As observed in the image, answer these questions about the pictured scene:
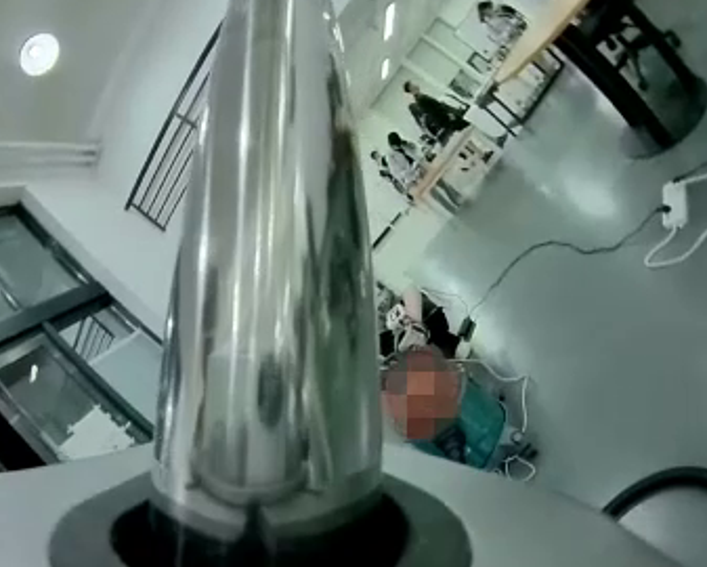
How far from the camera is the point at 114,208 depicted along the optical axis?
3699 millimetres

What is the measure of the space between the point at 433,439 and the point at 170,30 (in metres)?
5.164

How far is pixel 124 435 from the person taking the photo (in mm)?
2083

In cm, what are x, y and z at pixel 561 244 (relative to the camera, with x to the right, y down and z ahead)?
(109.1, -19.1, 160.0)

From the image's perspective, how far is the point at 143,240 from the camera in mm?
3717

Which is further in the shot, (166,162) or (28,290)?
(166,162)

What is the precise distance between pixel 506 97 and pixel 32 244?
611.5cm

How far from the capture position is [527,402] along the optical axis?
1153mm

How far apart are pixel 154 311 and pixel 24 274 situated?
1.651m

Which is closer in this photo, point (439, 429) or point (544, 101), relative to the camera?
point (439, 429)

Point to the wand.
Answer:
(265,215)

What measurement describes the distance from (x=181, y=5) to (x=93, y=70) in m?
1.611

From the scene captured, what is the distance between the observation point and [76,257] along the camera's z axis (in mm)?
2833

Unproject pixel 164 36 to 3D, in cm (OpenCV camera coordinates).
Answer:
(-236.7, -342.8, 311.9)

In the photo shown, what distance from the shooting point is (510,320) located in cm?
158.8

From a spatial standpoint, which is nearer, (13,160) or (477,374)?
(477,374)

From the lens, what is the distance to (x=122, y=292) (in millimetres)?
2941

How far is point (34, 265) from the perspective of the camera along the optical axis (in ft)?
8.209
